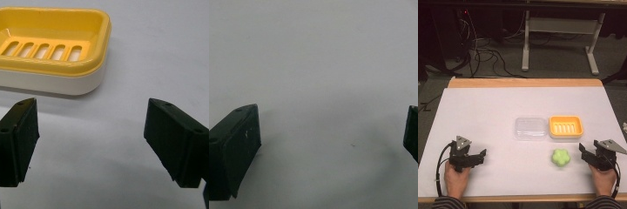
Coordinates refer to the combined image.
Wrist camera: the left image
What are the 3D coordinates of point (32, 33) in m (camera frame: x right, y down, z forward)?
(-0.078, -0.078, 0.196)

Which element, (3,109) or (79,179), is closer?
(79,179)

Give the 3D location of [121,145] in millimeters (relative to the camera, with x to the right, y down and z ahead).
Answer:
(11, 28, 133)

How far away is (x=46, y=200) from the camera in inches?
4.17

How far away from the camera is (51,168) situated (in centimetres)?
11.8

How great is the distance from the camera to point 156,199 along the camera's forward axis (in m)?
0.113

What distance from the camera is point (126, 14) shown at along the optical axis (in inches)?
10.29

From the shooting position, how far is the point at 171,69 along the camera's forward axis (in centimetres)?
19.0

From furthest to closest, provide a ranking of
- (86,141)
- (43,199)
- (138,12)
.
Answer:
(138,12), (86,141), (43,199)

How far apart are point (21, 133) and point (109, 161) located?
69 millimetres

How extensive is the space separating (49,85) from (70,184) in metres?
0.073

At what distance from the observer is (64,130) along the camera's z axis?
13.8cm

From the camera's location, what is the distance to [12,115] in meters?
0.078

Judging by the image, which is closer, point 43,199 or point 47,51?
point 43,199

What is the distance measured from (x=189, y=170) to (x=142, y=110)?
8.0cm

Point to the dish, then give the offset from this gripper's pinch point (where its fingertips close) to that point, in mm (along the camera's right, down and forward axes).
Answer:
[34, 48], offset (-63, -66, 73)

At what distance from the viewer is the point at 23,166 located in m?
0.074

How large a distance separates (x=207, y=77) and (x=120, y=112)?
91mm
